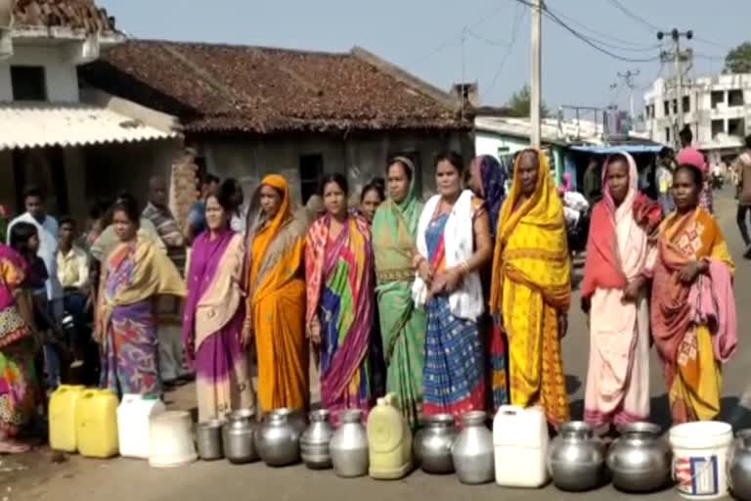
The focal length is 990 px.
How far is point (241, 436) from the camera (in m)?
5.824
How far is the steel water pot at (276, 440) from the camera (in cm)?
568.8
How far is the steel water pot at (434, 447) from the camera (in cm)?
529.3
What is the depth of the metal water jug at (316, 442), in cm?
556.6
